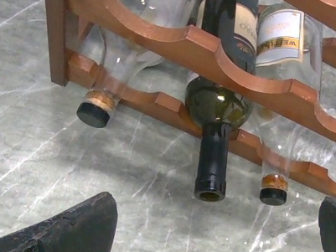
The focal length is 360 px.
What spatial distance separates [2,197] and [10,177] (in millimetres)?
19

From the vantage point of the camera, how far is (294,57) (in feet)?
1.308

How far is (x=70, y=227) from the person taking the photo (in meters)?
0.113

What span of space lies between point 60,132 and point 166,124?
0.113 meters

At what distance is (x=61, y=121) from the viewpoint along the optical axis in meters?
0.399

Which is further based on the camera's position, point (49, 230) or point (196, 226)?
point (196, 226)

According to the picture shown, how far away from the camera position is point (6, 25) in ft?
1.408

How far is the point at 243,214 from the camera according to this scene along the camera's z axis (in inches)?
15.87

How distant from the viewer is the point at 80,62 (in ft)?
1.258

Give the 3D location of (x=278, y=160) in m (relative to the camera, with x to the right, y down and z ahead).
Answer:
(0.121, 0.037, 0.380)

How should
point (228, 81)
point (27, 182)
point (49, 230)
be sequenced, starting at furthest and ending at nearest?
point (27, 182), point (228, 81), point (49, 230)

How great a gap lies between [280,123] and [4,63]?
0.986ft

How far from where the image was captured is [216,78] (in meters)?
0.315

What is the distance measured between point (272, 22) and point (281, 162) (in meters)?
0.175

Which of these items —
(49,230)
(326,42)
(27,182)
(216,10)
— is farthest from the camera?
(326,42)

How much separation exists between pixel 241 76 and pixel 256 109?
5.36 inches

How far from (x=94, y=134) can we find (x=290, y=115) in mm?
205

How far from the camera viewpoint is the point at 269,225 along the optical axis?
1.332ft

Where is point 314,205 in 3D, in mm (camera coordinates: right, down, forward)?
(186, 101, 431)

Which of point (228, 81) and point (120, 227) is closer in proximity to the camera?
point (228, 81)

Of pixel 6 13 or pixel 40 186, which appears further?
pixel 6 13

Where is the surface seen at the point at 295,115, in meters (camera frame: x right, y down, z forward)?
(0.117, -0.010, 0.317)

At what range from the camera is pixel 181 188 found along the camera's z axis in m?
0.399
